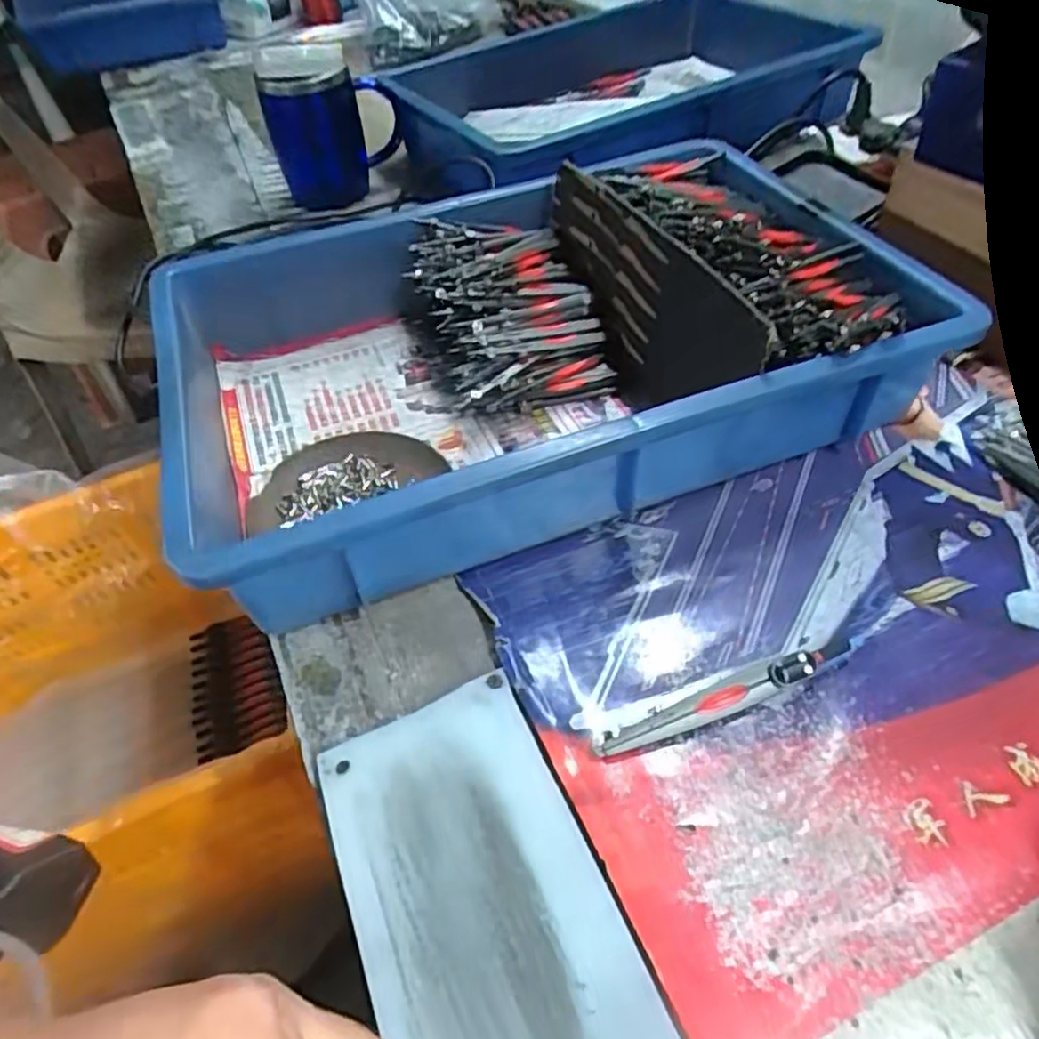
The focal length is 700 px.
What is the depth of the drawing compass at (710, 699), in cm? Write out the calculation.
Edge pixels: (597, 756), (848, 641)
Actual span ≈ 12.7 cm
Apparent span = √((848 − 597)² + (756 − 641)²) = 276 px
Depth = focal length × actual span ÷ apparent span = 700 × 12.7 ÷ 276 = 32.2 cm
